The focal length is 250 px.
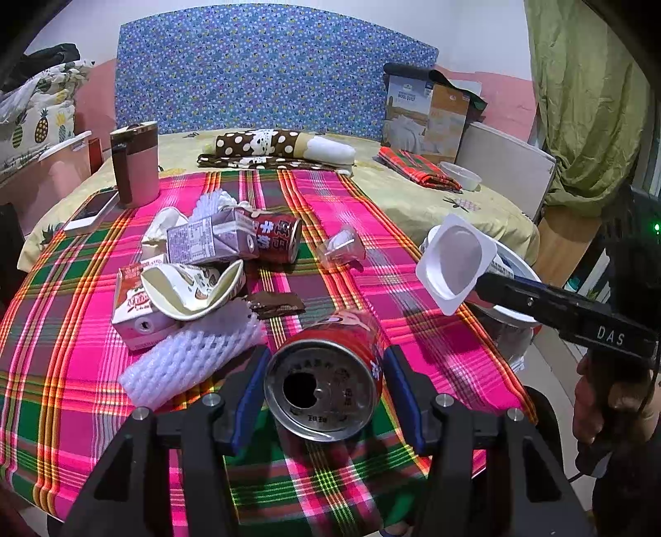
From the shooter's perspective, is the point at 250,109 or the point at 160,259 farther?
the point at 250,109

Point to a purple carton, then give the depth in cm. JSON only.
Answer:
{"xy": [203, 242], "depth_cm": 18.1}

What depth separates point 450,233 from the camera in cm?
17.3

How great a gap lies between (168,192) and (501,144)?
143.5 cm

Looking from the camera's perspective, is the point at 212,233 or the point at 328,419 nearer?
the point at 328,419

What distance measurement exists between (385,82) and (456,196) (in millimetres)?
942

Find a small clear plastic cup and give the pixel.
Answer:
[342,247]

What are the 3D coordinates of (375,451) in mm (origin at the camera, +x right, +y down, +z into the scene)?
(31, 106, 136)

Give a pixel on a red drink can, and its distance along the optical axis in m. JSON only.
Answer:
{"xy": [330, 371], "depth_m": 0.093}

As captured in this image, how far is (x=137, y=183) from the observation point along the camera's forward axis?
0.29m

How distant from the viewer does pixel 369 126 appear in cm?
135.5

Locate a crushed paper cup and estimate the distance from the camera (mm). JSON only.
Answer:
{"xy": [193, 291], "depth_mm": 161}

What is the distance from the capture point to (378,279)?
0.27 m

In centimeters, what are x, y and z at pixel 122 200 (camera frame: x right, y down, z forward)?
(-30.2, -12.6, 27.3)

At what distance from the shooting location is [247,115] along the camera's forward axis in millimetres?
1126

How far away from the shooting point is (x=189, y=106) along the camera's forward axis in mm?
975

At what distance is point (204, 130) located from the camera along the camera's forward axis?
1096 millimetres

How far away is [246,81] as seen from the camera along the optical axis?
987 millimetres

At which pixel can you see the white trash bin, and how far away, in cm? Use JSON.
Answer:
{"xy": [516, 264], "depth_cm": 39.2}

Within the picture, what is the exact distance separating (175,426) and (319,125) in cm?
156.7

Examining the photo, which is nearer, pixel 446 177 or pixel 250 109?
pixel 446 177

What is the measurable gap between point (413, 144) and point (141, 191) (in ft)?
4.21
